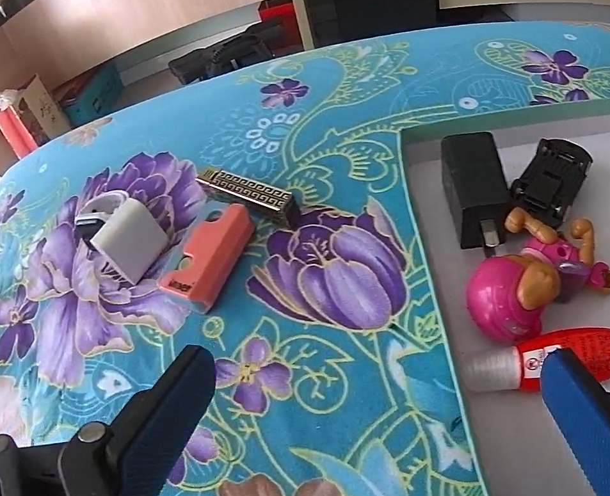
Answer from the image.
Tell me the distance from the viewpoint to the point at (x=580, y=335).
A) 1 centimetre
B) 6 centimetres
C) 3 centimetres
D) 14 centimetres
D
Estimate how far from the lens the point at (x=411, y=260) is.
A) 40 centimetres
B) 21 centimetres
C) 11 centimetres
B
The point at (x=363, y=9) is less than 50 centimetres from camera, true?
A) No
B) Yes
A
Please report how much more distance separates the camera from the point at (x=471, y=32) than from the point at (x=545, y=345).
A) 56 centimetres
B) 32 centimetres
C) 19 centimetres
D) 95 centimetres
C
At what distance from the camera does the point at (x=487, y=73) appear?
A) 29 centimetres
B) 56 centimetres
A
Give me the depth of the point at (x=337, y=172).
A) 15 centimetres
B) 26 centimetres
B
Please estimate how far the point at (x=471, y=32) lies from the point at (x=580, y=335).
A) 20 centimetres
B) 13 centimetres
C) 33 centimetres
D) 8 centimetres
C
